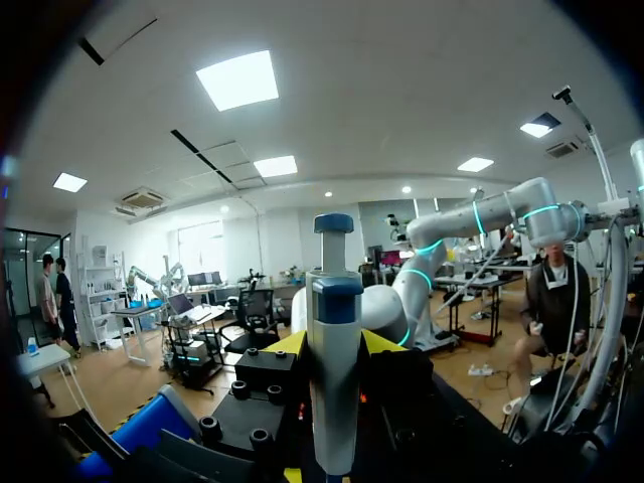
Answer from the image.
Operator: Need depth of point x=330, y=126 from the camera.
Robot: Roughly 217.6cm from the viewpoint.
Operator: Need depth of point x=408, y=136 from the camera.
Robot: Roughly 247.6cm from the viewpoint.
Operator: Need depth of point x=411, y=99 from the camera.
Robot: Roughly 167.3cm from the viewpoint.
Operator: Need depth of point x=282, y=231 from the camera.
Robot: Roughly 519.0cm from the viewpoint.
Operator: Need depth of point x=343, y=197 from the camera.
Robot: Roughly 493.4cm from the viewpoint.
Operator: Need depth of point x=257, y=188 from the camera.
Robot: Roughly 366.2cm from the viewpoint.
